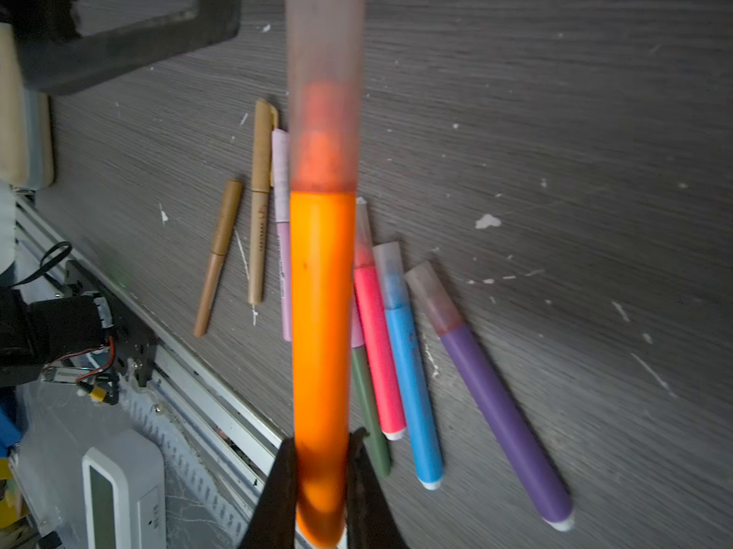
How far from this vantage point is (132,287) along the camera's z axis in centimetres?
30.8

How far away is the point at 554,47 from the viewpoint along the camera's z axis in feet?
0.495

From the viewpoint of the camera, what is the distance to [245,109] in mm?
222

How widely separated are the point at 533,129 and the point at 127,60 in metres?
0.170

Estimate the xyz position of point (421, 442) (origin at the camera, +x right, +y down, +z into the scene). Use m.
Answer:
(0.030, 0.090, 0.180)

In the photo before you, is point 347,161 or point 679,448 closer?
point 347,161

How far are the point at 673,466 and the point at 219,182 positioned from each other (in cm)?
30.3

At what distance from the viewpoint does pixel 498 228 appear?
0.545 feet

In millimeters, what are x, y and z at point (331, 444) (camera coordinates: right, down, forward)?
(-8, 37, 70)

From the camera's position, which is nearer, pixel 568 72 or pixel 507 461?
pixel 568 72

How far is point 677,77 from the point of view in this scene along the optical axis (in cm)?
13.8

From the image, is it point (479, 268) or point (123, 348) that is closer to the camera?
point (479, 268)

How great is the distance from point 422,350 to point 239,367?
0.157 metres

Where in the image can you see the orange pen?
[322,309]

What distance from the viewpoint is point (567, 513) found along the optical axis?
15.7cm

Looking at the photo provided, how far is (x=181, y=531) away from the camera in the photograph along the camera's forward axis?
0.300 metres

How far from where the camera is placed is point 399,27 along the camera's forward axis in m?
0.174

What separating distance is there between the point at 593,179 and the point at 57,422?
0.698 meters
